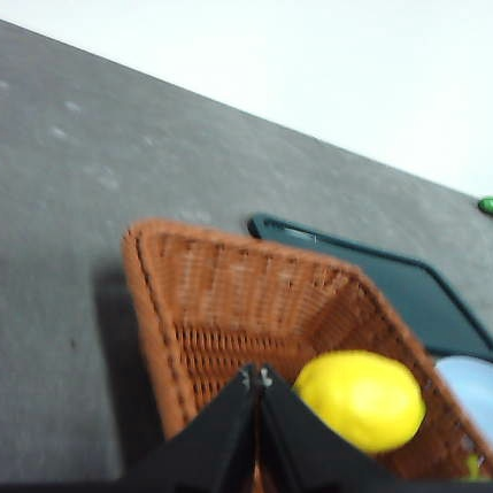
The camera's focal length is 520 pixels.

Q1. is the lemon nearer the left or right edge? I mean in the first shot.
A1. right

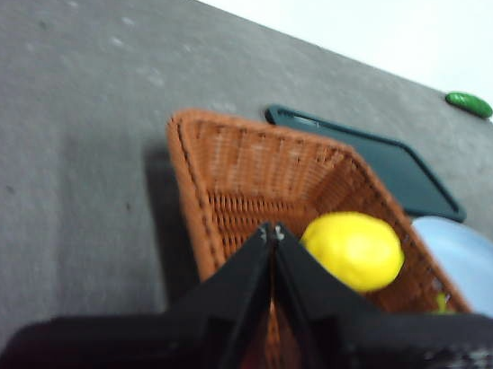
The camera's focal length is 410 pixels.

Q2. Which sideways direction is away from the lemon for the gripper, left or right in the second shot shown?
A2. left

